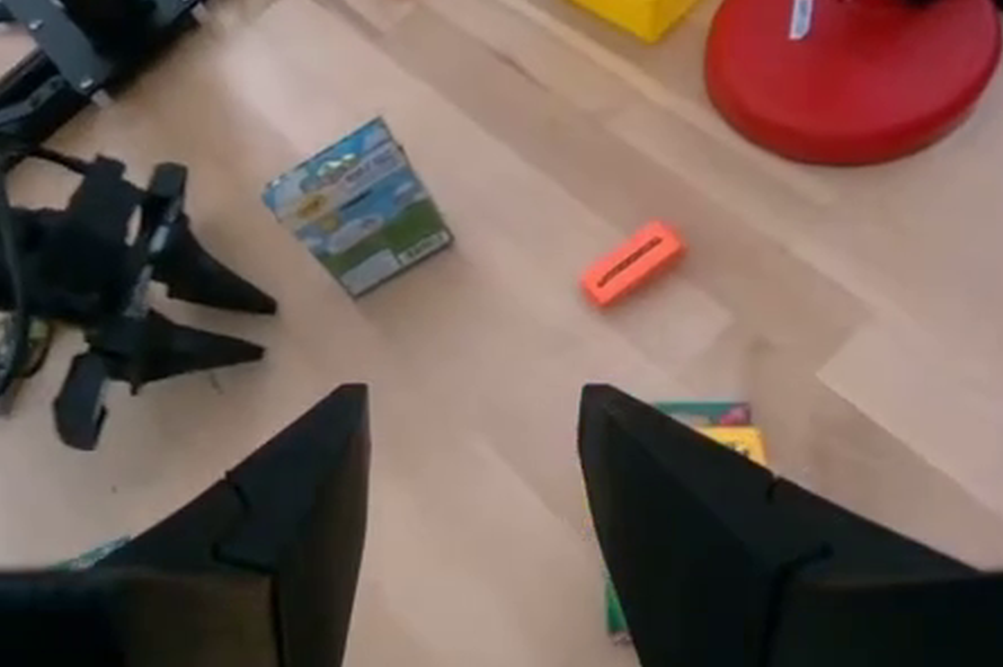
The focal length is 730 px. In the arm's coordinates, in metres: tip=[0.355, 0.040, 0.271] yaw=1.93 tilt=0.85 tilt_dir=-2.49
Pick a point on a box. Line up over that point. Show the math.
Box: at (352, 203)
Going straight down, the gripper lands at: (621, 570)
Offset right in the picture ≈ -0.114 m
Offset up in the picture ≈ 0.182 m
Picture right, in the arm's axes = (cos(yaw), sin(yaw)) = (cos(1.93), sin(1.93)) = (-0.352, 0.936)
Picture up, in the arm's axes = (-sin(yaw), cos(yaw)) = (-0.936, -0.352)
Move = offset right · picture right + offset up · picture up = -0.114 · (-0.352, 0.936) + 0.182 · (-0.936, -0.352) = (-0.130, -0.171) m
Target = tip + move = (0.355, 0.040) + (-0.130, -0.171) = (0.225, -0.131) m
Length of the move = √((-0.130)² + (-0.171)²) = 0.215 m
Lined up already (within 0.02 m)? 0.215 ≥ 0.02, so no
